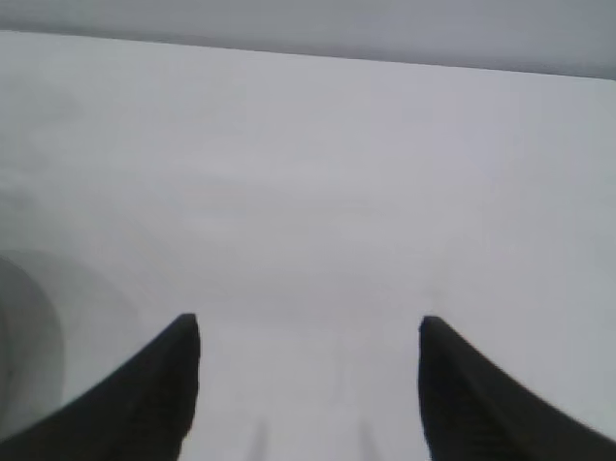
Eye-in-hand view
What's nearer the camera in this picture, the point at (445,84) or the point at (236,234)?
point at (236,234)
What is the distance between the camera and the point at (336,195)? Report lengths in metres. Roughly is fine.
0.40
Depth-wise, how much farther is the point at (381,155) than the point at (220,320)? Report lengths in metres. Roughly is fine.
0.08
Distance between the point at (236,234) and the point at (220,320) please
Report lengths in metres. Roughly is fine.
0.07
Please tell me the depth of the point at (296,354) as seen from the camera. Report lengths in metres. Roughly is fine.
0.33
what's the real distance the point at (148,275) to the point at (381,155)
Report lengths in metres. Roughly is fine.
0.21
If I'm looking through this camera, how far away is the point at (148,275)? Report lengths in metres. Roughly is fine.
0.36
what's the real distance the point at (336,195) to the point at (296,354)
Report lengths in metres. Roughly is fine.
0.14
